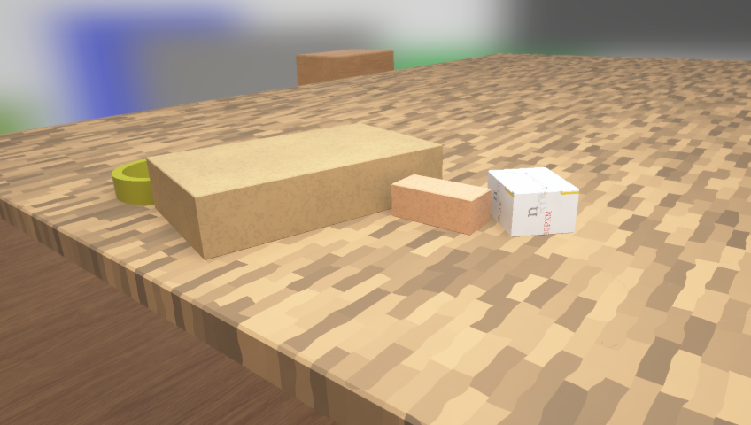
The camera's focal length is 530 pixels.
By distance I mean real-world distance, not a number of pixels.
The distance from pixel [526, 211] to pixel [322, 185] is 16.3 cm.
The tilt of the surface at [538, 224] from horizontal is 90°.
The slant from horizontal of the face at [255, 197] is 90°.
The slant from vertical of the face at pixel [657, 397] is 90°.
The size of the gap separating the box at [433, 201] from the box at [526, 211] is 0.6 cm.
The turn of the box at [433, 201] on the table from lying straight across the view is 38°.
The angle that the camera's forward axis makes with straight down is 69°.
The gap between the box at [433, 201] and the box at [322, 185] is 0.5 cm.
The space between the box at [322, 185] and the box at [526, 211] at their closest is 5.6 cm.
